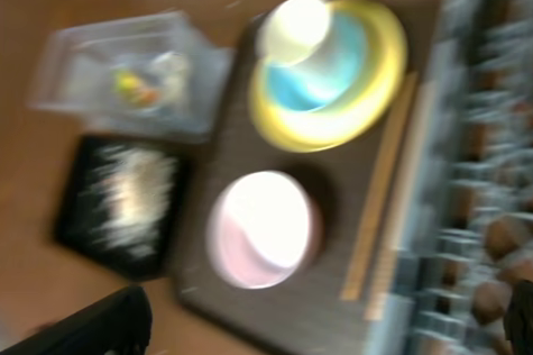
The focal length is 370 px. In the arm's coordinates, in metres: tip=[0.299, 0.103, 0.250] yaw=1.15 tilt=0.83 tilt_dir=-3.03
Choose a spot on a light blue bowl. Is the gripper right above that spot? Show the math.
Light blue bowl: pixel (288, 93)
Where the gripper would land: (470, 290)
Offset right in the image ≈ -0.165 m
Offset up in the image ≈ 0.208 m
Image right, in the arm's axes = (cos(yaw), sin(yaw)) = (cos(1.15), sin(1.15)) = (0.408, 0.913)
Image up, in the arm's axes = (-sin(yaw), cos(yaw)) = (-0.913, 0.408)
Move = offset right × image right + offset up × image up = -0.165 × (0.408, 0.913) + 0.208 × (-0.913, 0.408) = (-0.257, -0.066) m
Target = tip + move = (0.299, 0.103) + (-0.257, -0.066) = (0.042, 0.037) m
Length of the move = √((-0.257)² + (-0.066)²) = 0.265 m
Lined up (within 0.02 m)? 0.265 ≥ 0.02, so no
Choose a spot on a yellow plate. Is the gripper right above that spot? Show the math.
Yellow plate: pixel (311, 132)
Where the gripper would land: (470, 290)
Offset right in the image ≈ -0.158 m
Offset up in the image ≈ 0.174 m
Image right, in the arm's axes = (cos(yaw), sin(yaw)) = (cos(1.15), sin(1.15)) = (0.408, 0.913)
Image up, in the arm's axes = (-sin(yaw), cos(yaw)) = (-0.913, 0.408)
Move = offset right × image right + offset up × image up = -0.158 × (0.408, 0.913) + 0.174 × (-0.913, 0.408) = (-0.223, -0.073) m
Target = tip + move = (0.299, 0.103) + (-0.223, -0.073) = (0.076, 0.030) m
Length of the move = √((-0.223)² + (-0.073)²) = 0.235 m
Lined up (within 0.02 m)? 0.235 ≥ 0.02, so no
